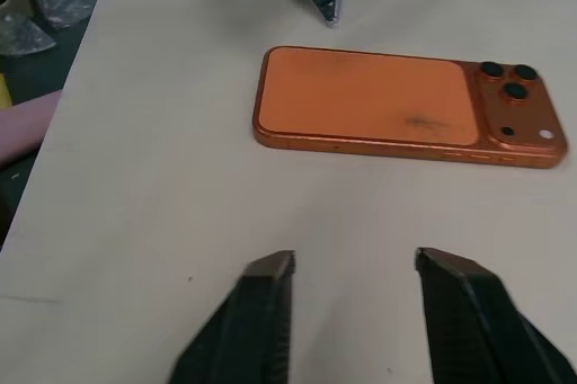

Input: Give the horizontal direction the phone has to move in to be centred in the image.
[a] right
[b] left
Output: [b]
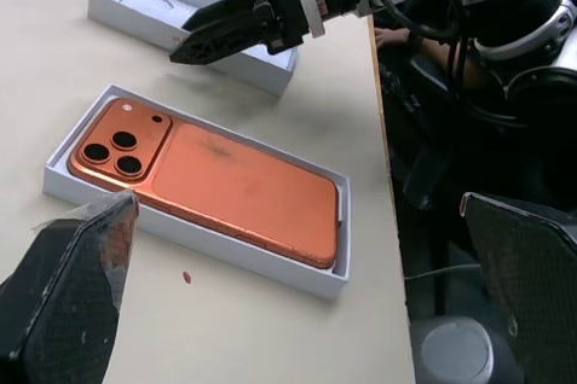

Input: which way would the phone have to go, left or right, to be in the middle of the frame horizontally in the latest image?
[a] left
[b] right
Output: [b]
